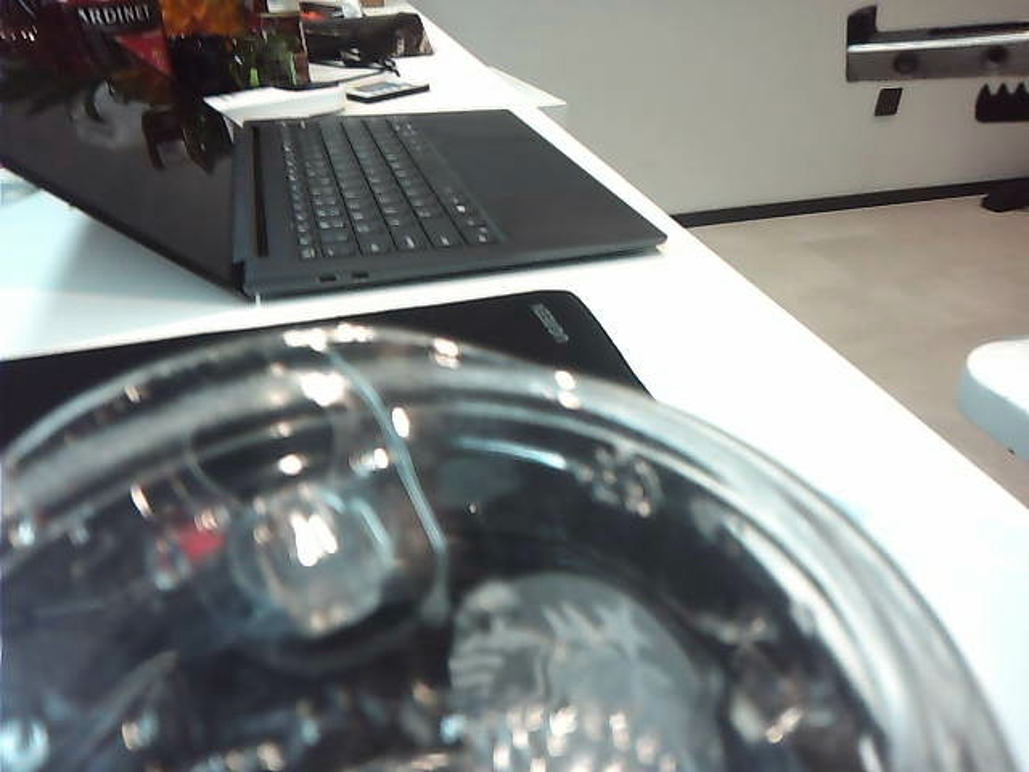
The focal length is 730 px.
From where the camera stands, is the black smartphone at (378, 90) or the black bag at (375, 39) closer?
The black smartphone.
